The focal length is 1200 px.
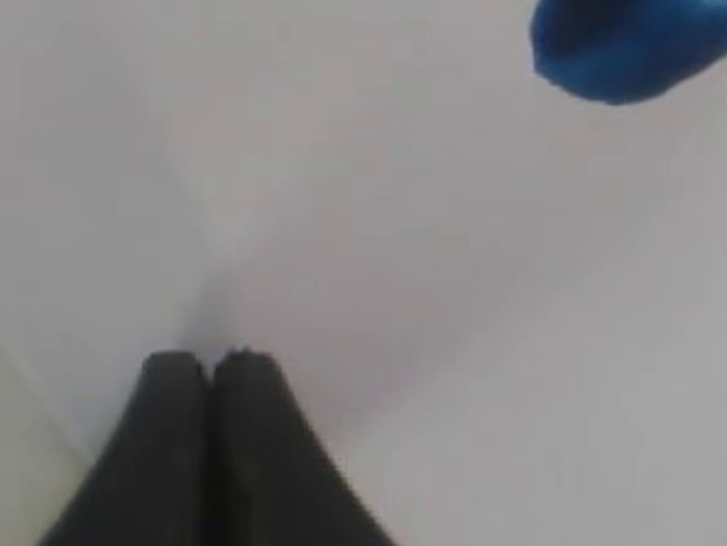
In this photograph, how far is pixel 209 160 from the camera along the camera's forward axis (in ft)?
0.410

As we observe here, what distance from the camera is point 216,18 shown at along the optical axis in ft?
0.400

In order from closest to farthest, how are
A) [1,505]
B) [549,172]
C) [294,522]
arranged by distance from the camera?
[294,522] → [1,505] → [549,172]

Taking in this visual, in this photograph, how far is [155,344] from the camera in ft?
0.415

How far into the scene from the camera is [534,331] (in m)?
0.150

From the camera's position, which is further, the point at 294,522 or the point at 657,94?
the point at 657,94

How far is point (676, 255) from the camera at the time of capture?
158mm

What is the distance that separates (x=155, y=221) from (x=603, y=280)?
59 millimetres

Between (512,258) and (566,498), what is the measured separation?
0.103 feet

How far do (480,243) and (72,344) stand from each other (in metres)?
0.050

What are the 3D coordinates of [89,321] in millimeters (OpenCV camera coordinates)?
(-28, 5, 122)

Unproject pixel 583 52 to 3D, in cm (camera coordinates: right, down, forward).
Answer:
(2.6, -2.6, 14.6)

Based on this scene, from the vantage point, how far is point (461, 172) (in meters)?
0.141

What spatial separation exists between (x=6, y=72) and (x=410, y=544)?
0.239ft

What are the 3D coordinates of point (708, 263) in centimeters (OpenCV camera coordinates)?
(4.3, -0.2, 16.1)

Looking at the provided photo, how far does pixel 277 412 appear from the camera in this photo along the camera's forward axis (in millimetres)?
104

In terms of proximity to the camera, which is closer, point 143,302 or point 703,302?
point 143,302

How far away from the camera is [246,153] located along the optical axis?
0.127 metres

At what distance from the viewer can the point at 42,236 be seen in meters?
0.118

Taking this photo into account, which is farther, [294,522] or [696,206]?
[696,206]

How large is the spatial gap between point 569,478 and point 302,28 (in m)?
0.066

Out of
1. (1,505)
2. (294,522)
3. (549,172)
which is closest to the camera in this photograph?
(294,522)
